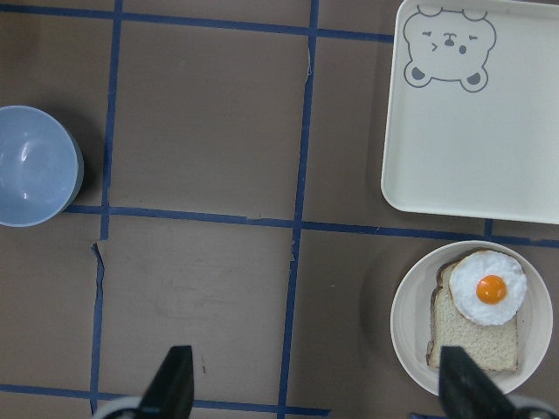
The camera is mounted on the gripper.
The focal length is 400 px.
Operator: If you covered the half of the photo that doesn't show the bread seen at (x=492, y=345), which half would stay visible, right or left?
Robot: Right
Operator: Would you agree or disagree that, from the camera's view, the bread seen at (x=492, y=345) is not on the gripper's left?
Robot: Agree
